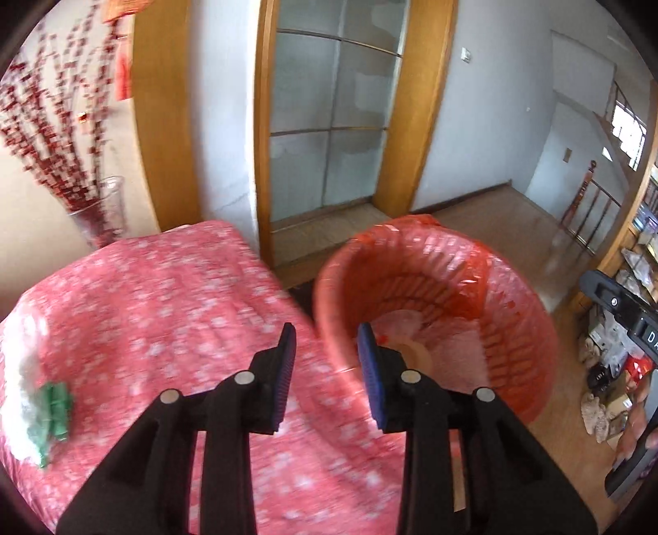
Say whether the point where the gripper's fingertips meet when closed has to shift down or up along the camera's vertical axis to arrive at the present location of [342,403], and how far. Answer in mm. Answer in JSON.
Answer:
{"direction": "down", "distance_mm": 63}

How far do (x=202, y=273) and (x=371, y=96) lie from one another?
1.41 meters

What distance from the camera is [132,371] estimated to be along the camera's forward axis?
0.15 metres

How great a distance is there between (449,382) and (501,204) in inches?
112.77

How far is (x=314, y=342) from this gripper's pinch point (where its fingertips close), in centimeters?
7.6

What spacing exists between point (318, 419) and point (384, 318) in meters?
0.27

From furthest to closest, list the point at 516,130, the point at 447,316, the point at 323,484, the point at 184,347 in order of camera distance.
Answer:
the point at 516,130, the point at 447,316, the point at 184,347, the point at 323,484

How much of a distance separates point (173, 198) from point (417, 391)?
0.81 m

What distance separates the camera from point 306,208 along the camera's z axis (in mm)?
1466

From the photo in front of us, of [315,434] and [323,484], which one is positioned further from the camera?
[315,434]

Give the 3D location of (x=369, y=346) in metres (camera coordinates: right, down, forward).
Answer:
(0.017, 0.031, 0.096)

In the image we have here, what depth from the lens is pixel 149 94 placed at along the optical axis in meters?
0.41

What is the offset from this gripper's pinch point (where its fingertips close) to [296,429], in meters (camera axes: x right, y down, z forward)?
(-0.021, 0.074, 0.015)

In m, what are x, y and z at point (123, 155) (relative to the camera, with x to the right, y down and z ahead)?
(-0.569, -0.316, 0.478)

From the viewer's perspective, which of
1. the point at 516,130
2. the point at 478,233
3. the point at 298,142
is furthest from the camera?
the point at 516,130

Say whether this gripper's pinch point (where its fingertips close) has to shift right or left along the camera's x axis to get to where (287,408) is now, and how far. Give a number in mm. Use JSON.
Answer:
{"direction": "left", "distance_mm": 28}

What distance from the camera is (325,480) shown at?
0.12m

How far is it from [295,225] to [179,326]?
1327 millimetres

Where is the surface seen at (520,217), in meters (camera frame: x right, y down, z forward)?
(2.154, -0.565, 2.162)

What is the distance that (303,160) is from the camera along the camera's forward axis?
1.24m

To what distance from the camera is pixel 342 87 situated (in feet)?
3.44

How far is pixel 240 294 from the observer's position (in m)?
0.22

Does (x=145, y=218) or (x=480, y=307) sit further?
(x=145, y=218)

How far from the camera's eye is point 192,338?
18.3 centimetres

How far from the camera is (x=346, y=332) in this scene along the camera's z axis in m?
0.19

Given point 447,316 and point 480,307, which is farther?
point 447,316

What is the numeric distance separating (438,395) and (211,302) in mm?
201
